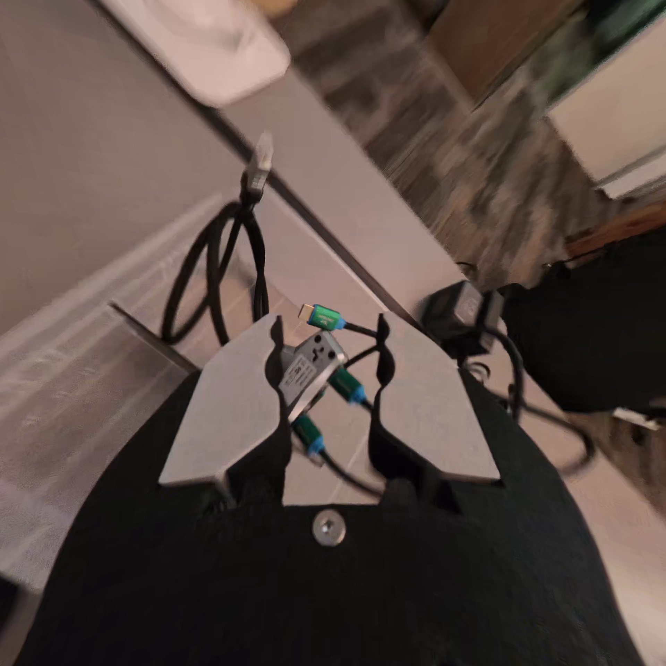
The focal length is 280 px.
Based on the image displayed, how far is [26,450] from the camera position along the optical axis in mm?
208

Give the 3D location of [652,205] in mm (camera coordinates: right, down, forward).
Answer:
(2206, -882, 1929)

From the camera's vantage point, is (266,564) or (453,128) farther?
(453,128)

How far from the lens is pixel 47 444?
0.21 metres

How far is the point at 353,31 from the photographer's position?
164.0cm

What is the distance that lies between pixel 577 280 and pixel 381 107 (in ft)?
5.33

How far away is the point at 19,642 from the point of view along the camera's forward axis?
188 millimetres

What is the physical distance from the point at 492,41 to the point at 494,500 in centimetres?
272.8

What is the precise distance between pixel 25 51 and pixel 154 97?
101mm

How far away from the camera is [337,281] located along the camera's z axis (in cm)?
27.2

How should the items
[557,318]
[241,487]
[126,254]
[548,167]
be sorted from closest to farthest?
[241,487] < [126,254] < [557,318] < [548,167]

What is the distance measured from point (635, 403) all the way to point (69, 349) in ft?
3.52

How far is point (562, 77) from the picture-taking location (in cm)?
318.6

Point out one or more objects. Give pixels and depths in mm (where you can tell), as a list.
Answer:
- small grey switch [310, 367]: 241 mm
- coiled black cable [216, 274]

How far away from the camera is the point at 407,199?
61.31 inches

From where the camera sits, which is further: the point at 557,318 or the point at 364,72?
the point at 364,72

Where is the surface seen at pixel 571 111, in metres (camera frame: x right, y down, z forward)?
(2.285, -2.122, 2.677)

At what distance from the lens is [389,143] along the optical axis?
5.205ft
